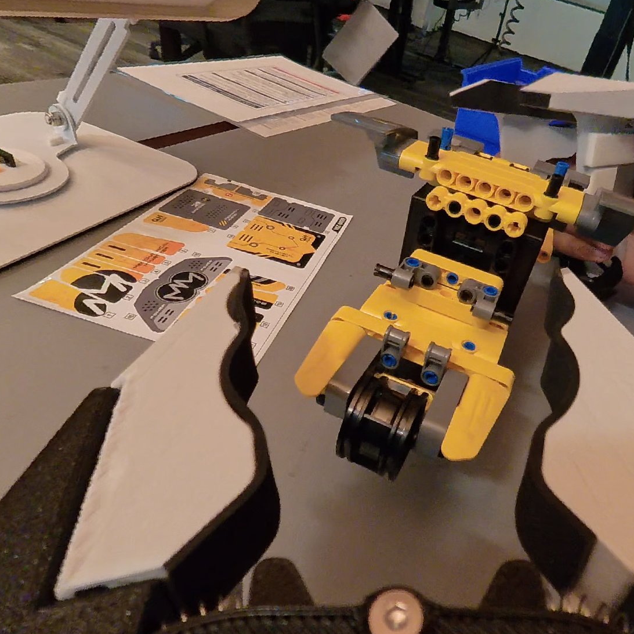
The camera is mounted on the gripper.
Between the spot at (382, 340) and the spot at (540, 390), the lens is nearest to the spot at (382, 340).
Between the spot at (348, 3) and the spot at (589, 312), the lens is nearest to the spot at (589, 312).
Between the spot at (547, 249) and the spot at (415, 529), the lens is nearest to the spot at (415, 529).
